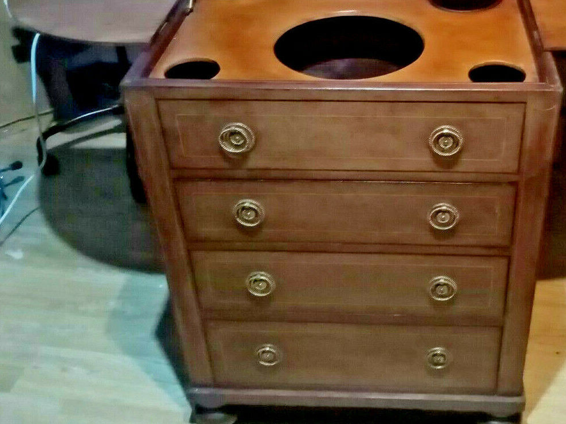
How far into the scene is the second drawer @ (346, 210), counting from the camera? 1.78 meters
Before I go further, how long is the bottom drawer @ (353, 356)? 0.51 meters
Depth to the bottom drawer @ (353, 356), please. 1.94 meters
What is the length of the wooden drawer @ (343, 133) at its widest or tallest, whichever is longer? 0.55 meters
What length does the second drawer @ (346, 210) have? 0.54 meters
